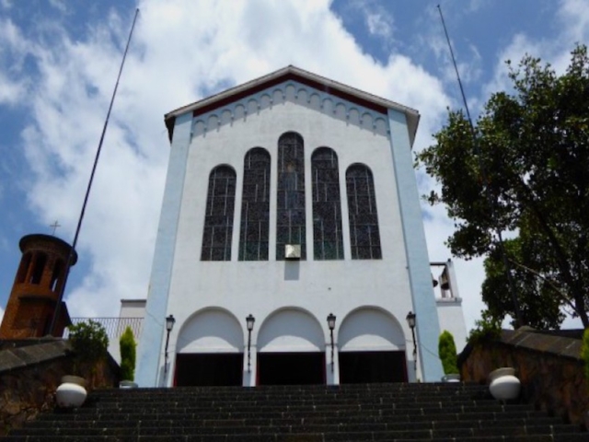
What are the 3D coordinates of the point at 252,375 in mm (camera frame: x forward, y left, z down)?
(14984, 1147, 4223)

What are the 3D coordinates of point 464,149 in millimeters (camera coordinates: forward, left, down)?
(16234, -5040, -2117)

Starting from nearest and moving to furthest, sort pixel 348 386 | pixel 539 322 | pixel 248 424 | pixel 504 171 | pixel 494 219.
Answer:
pixel 248 424 → pixel 348 386 → pixel 494 219 → pixel 504 171 → pixel 539 322

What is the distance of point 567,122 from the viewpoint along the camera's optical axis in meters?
13.8

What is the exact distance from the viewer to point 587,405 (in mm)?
7395

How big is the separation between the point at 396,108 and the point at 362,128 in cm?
155

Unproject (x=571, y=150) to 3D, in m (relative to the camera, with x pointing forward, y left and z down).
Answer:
(14.11, -7.16, -1.82)

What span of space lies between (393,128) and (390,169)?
1.91 m

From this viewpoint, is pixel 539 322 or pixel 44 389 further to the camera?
pixel 539 322

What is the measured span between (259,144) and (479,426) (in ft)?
44.0

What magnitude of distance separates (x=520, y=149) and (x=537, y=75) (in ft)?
7.34

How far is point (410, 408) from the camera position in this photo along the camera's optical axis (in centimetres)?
892

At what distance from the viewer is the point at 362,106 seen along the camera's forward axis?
67.0 feet

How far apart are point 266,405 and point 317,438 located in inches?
75.4

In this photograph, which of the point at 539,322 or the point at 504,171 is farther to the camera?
the point at 539,322

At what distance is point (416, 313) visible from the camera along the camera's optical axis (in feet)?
51.2

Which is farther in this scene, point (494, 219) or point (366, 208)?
point (366, 208)

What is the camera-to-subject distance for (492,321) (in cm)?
1091

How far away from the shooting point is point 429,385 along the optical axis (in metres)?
10.5

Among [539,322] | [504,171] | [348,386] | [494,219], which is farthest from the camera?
[539,322]

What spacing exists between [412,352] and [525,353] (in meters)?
6.03

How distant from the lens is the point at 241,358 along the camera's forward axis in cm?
1605

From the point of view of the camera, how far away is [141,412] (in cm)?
912
